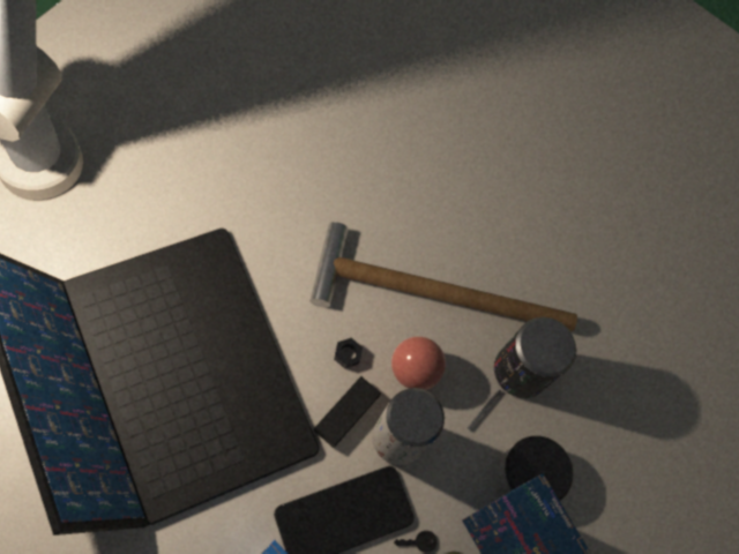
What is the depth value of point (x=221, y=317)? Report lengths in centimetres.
~111.7 cm

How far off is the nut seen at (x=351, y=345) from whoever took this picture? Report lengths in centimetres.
~112.7 cm

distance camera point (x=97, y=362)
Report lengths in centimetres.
~107.7 cm

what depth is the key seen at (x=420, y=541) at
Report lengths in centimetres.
~105.6 cm

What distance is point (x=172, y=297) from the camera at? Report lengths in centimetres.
~111.8 cm

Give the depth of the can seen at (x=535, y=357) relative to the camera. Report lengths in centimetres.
~104.6 cm

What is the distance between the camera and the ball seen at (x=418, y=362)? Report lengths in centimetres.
~107.3 cm

